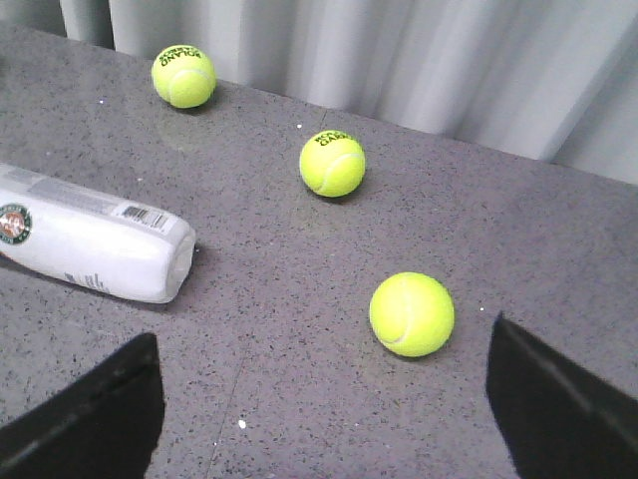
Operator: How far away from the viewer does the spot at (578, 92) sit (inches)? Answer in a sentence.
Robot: The spot at (578, 92) has a depth from the camera of 22.0 inches.
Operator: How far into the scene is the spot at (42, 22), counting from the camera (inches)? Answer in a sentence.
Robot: The camera sees the spot at (42, 22) at a depth of 25.8 inches.
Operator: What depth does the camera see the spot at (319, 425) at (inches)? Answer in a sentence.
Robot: The z-distance from the camera to the spot at (319, 425) is 14.2 inches.
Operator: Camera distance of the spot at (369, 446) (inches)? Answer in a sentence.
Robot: The spot at (369, 446) is at a depth of 14.1 inches.
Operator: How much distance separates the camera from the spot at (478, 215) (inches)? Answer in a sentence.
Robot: Relative to the camera, the spot at (478, 215) sits at a depth of 21.3 inches.
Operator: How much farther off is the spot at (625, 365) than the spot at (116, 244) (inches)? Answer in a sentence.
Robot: The difference in camera distance, the spot at (625, 365) minus the spot at (116, 244), is 3.5 inches.
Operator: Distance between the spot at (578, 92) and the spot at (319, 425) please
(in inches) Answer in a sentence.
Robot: The 3D distance between the spot at (578, 92) and the spot at (319, 425) comes to 18.2 inches.
